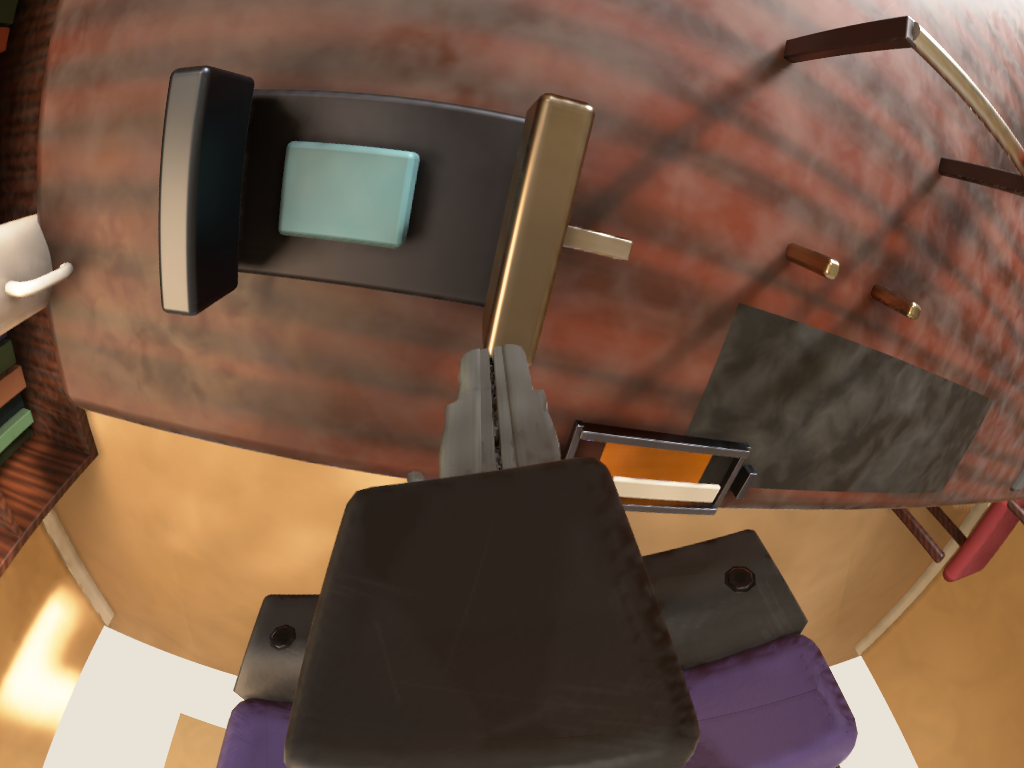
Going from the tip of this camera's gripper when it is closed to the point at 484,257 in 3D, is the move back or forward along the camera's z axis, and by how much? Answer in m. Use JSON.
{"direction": "forward", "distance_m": 0.093}

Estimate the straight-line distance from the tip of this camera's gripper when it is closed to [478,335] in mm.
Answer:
126

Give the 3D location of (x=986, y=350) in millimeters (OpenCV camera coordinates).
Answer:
(585, -41, 333)

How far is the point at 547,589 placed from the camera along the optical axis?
0.035 m

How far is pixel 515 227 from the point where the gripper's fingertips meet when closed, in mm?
66

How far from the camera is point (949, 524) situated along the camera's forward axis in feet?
5.075

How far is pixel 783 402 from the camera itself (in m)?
0.336

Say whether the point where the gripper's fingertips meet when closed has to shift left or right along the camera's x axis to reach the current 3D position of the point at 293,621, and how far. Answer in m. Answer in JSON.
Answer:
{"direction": "left", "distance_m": 0.027}

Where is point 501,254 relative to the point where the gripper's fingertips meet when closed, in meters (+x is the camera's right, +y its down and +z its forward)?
(0.002, -0.054, 0.036)

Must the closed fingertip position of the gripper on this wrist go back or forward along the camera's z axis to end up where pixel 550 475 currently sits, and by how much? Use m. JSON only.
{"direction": "back", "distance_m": 0.120}

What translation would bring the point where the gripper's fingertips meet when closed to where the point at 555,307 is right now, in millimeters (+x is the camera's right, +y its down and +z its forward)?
(34, -43, 117)

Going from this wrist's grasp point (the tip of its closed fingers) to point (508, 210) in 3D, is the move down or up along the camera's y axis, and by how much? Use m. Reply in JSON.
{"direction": "up", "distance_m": 0.078}

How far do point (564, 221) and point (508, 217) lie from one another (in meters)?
0.029

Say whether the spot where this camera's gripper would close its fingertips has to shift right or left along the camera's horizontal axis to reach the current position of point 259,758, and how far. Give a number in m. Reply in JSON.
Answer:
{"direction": "left", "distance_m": 0.025}

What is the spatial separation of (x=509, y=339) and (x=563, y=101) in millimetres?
112

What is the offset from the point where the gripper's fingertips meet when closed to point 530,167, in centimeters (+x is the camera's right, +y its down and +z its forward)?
(1.4, -8.6, 0.8)

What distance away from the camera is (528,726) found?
0.96 inches

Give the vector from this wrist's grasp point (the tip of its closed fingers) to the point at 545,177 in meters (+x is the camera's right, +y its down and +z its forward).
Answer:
(0.021, -0.082, 0.010)

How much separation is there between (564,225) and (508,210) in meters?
0.034

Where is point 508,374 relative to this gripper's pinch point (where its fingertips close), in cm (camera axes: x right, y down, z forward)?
(0.6, 0.3, -2.6)
